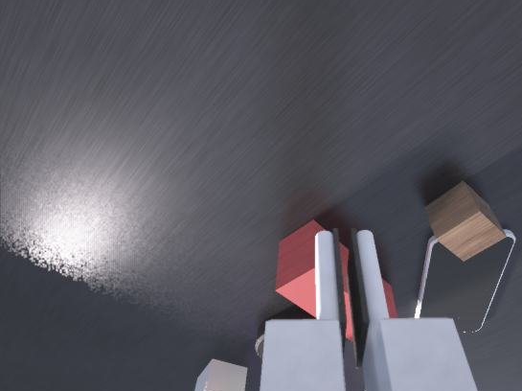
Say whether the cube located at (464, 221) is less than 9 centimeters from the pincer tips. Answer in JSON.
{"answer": false}
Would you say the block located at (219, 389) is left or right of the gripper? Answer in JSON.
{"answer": "left"}
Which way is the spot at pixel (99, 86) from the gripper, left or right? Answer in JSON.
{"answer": "left"}
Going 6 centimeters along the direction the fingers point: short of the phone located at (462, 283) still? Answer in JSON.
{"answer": true}
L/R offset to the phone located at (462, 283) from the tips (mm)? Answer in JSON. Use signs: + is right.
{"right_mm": 134}
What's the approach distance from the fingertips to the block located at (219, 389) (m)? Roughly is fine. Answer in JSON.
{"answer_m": 0.11}
